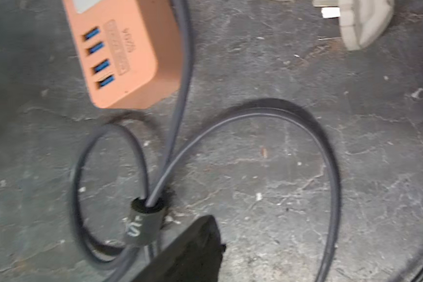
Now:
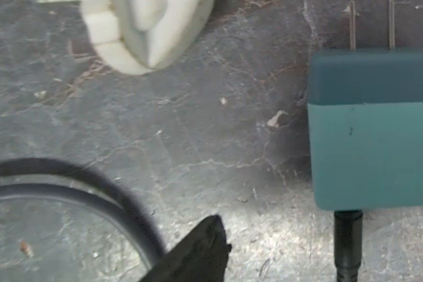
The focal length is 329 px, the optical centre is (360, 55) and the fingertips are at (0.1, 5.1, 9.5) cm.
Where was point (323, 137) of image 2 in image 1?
out of view
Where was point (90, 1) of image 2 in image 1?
[343, 5]
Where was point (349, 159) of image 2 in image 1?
out of view
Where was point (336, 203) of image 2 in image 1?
out of view
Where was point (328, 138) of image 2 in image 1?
out of view
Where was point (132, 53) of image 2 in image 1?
[356, 34]
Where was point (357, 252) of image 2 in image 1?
out of view
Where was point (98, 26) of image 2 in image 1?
[345, 17]
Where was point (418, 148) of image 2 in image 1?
out of view
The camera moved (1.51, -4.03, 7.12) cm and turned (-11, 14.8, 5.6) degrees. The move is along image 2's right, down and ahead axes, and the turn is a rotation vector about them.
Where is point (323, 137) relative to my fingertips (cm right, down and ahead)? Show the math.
In image 1: out of view, so can't triangulate
Depth ≈ 9.9 cm
Right of the camera ≈ -1.1 cm
Down from the camera ≈ 2.3 cm
Offset = (right, down, depth) - fingertips = (-1.1, 2.3, 9.9) - (0.1, 5.1, 9.5) = (-1.2, -2.8, 0.4) cm
Between the fingers? no
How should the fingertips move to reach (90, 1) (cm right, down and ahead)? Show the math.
In image 1: (343, 5)
Lens distortion: small
Corrected for the turn = (343, 5) rotated by (11, -14.8, -5.6) degrees = (243, -61)
Shift in x = 243 - 90 = 153 px
Pixels from centre = 243 - 360 = -117 px
Depth = (focal length · move right - pixels from centre · move ahead) / shift = (329 · 1.51 - (-117) · 7.12) / 153 = (496.79 - (-833.04)) / 153 = 1329.83 / 153 = 8.7 cm
Right of the camera = (x - centre x) · depth / focal length = (90 - 360) · 8.7 / 329 = -7.1 cm
Down from the camera = (y - centre y) · depth / focal length = (1 - 55) · 8.7 / 329 = -1.4 cm
Offset = (right, down, depth) - fingertips = (-7.1, -1.4, 8.7) - (0.1, 5.1, 9.5) = (-7.2, -6.5, -0.8) cm
Between the fingers? no
